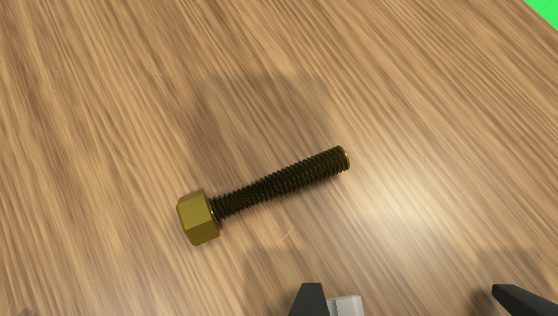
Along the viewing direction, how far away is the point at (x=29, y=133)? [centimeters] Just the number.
13.0
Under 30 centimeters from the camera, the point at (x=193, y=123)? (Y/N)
Y.
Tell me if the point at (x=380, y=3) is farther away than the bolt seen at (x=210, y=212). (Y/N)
Y.
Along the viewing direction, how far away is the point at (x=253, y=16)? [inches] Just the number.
6.0
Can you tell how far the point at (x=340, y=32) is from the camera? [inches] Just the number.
5.9
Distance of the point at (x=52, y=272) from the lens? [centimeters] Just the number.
11.2
